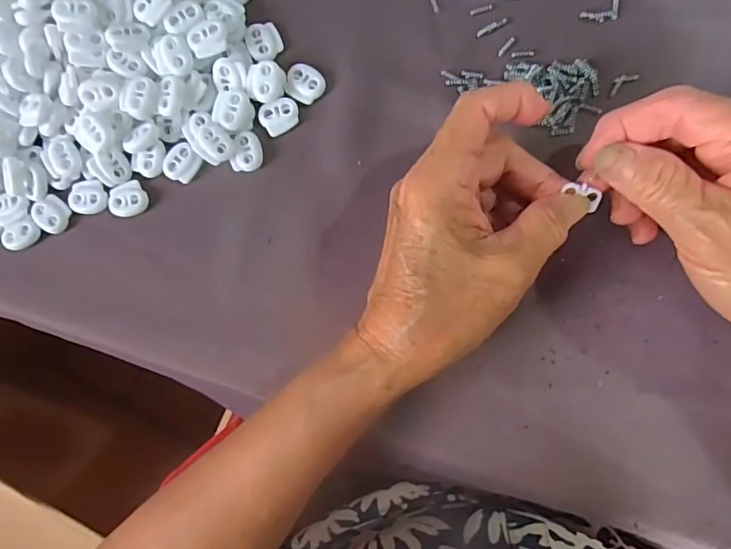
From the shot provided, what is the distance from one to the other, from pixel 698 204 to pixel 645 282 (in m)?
0.071

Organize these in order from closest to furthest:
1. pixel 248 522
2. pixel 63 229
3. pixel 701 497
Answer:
1. pixel 248 522
2. pixel 701 497
3. pixel 63 229

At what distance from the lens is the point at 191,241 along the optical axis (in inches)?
11.24

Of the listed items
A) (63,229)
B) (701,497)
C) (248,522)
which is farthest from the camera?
(63,229)

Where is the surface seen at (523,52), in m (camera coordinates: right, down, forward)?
(0.085, -0.120, 0.267)

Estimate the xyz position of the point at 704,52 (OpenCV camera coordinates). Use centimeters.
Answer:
(17.6, -11.5, 25.8)

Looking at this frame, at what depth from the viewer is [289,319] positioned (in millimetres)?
272

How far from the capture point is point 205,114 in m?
0.280

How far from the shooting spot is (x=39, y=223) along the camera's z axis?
28.6cm

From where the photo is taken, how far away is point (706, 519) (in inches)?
9.81

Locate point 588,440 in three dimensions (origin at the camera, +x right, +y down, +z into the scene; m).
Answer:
(0.116, 0.086, 0.257)

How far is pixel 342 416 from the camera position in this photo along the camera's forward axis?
0.214m

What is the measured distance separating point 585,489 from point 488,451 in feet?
0.176

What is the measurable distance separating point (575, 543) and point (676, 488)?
0.072m

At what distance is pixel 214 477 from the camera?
23.4 cm

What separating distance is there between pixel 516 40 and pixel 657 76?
0.076 m

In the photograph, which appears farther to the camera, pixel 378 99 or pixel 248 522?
pixel 378 99

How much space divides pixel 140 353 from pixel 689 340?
30.1 centimetres

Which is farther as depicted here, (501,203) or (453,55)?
(453,55)

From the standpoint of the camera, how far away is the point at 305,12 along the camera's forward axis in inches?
11.10

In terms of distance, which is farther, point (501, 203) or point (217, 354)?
point (217, 354)

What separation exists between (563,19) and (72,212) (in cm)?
29.6

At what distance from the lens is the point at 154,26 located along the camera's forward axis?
0.896 ft
